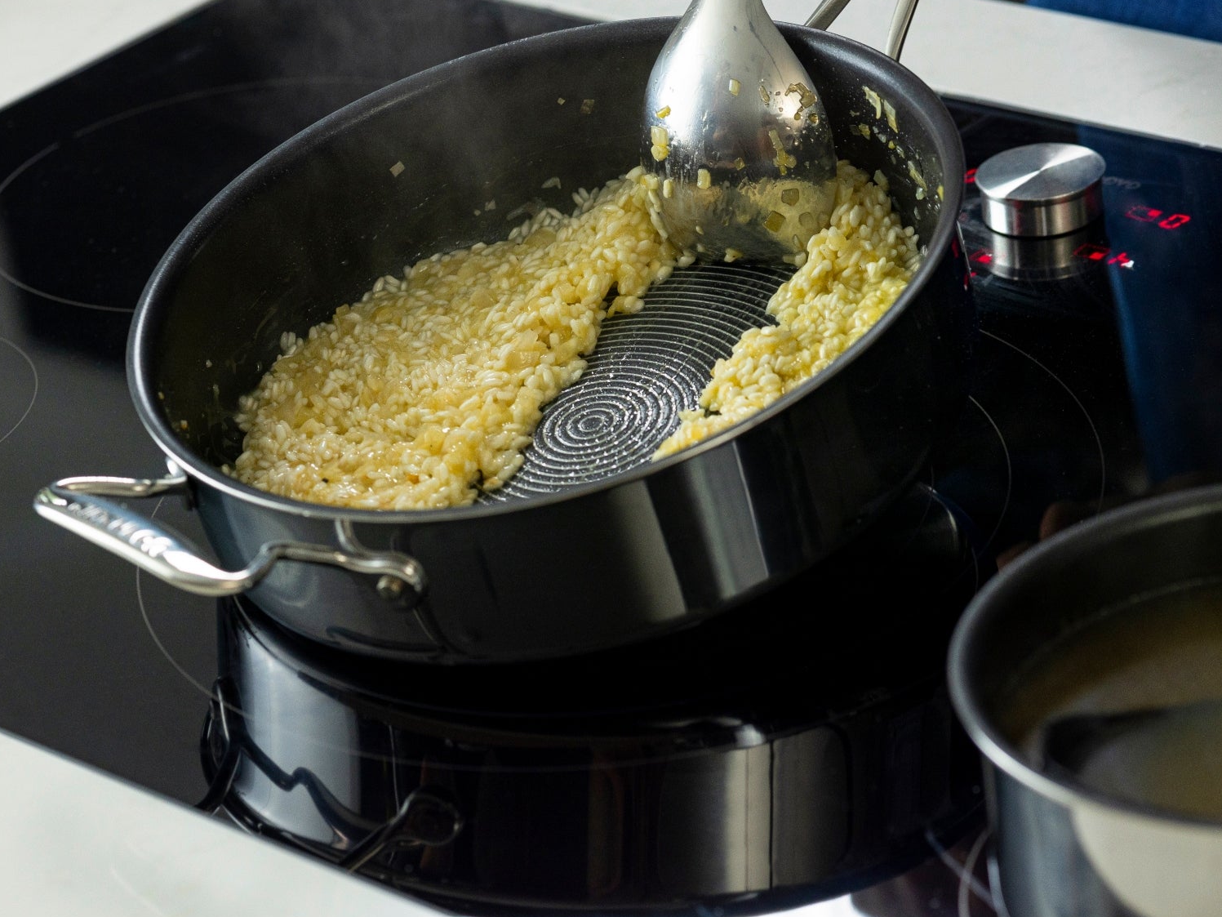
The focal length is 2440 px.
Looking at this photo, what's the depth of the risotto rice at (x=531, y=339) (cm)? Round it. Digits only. 82
